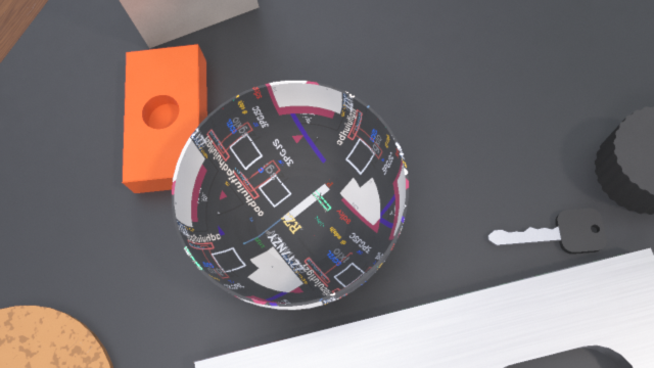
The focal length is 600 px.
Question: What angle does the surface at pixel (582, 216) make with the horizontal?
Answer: 0 deg

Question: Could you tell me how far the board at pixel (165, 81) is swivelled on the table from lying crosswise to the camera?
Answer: 85 deg

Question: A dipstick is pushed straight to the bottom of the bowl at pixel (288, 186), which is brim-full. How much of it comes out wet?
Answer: 5 centimeters

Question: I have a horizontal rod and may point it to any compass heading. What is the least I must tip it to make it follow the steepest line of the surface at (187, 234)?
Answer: 85 deg

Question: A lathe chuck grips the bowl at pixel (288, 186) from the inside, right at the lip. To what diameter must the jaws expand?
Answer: 9 centimeters

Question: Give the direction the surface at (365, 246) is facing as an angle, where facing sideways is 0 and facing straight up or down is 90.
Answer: 43 deg

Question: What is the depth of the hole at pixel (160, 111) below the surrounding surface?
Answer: 1 centimeter

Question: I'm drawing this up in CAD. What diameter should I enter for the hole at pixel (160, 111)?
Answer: 2 centimeters

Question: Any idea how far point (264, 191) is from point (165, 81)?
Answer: 7 centimeters

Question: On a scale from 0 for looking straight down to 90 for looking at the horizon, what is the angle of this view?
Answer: 20 deg

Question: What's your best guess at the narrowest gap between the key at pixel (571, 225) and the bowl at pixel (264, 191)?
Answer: 5 centimeters

